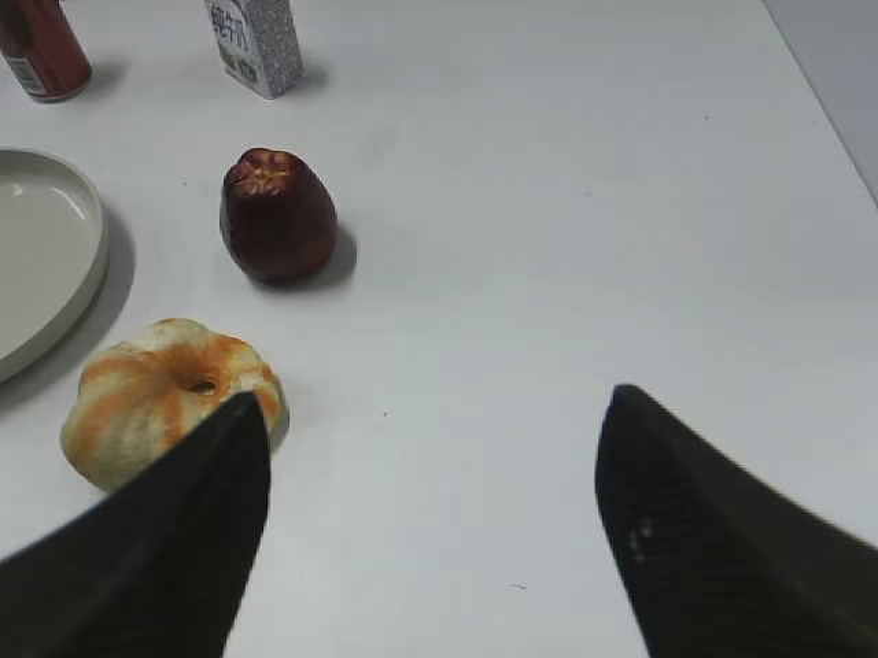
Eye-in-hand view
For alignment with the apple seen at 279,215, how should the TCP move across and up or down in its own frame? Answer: left: 8.4 cm; down: 4.0 cm
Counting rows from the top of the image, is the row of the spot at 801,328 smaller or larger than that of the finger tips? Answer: smaller
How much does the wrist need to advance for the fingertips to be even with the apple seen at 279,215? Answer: 27.4 cm
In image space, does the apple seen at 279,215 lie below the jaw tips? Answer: no
